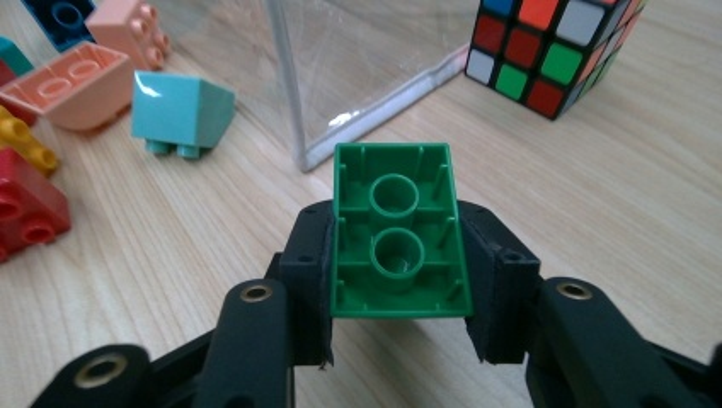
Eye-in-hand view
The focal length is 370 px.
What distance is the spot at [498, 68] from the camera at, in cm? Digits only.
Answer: 18.8
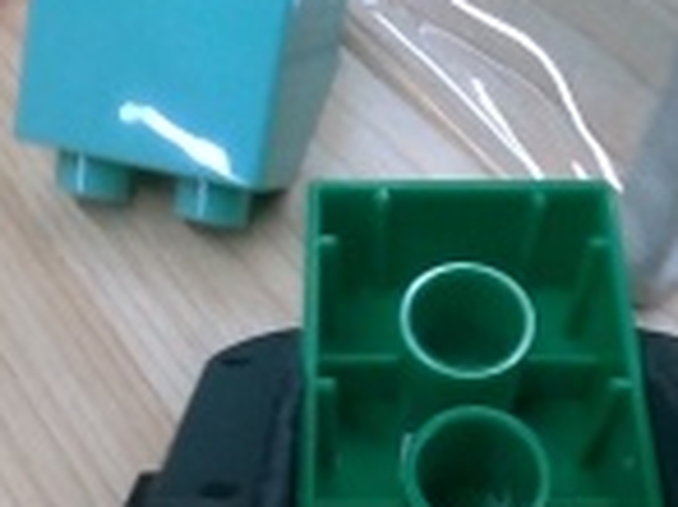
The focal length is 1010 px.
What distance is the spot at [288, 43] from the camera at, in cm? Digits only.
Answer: 11.8
